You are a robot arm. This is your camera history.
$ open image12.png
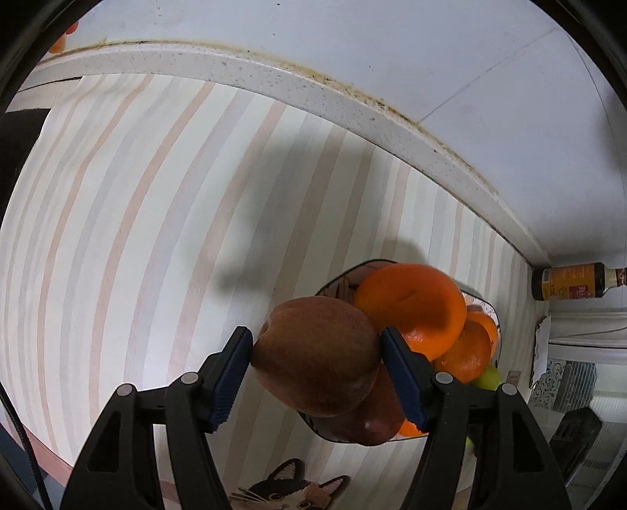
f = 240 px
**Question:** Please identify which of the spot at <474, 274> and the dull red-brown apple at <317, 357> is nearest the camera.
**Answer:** dull red-brown apple at <317, 357>

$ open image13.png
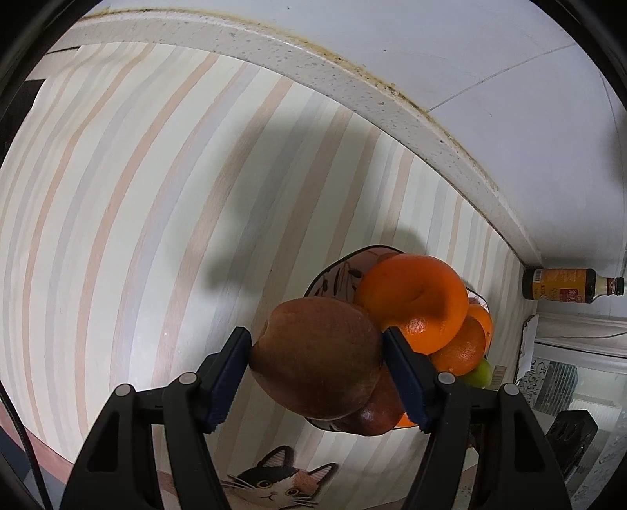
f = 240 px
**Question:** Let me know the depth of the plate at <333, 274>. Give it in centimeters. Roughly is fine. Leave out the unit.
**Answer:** 16

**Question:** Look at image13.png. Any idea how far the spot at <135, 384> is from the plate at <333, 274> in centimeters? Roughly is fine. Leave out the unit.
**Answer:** 18

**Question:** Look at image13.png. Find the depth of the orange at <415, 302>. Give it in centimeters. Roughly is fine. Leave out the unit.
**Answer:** 13

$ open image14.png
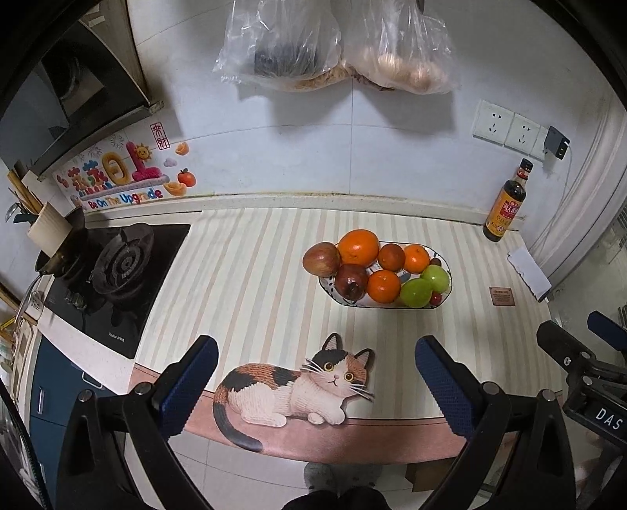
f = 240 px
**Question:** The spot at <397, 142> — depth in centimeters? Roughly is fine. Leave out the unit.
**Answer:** 44

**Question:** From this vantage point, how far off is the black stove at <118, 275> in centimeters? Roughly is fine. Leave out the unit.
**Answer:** 50

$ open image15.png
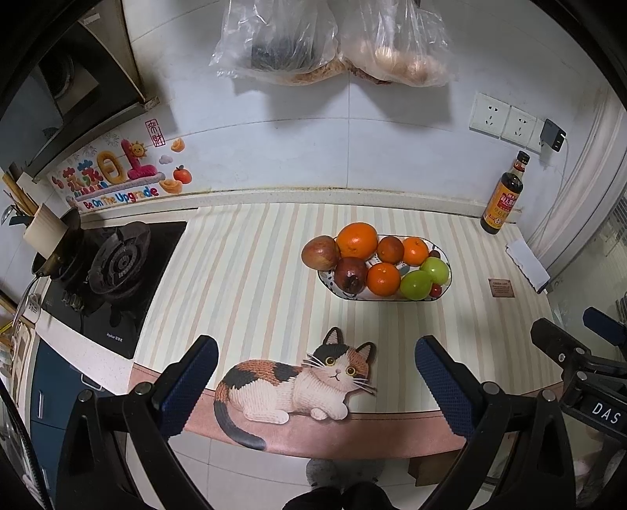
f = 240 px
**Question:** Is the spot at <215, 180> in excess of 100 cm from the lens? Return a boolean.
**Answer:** false

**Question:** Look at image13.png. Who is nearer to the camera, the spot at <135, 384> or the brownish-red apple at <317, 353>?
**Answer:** brownish-red apple at <317, 353>

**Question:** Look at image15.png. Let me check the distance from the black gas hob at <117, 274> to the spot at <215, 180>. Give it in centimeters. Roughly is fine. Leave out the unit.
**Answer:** 38

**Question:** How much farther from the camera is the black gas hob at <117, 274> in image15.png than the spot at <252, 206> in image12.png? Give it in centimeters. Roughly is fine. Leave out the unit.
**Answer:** 31

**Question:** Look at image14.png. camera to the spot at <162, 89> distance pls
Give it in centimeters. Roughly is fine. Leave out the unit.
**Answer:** 34

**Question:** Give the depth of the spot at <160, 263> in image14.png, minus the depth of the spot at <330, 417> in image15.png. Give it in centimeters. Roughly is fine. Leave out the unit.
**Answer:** 21

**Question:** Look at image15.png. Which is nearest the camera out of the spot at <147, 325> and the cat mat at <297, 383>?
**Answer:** cat mat at <297, 383>

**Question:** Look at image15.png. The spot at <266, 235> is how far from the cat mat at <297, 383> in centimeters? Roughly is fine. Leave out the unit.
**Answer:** 34

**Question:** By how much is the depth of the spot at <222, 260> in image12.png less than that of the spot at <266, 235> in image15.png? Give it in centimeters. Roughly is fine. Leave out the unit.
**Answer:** 38

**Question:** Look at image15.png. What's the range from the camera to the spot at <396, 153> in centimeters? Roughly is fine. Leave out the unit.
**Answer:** 47

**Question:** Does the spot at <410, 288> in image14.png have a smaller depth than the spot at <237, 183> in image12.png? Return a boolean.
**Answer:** false

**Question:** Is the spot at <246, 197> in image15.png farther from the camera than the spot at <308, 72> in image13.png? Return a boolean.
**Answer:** true

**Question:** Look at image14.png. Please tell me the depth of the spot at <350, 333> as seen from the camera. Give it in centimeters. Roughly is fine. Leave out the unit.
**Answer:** 42

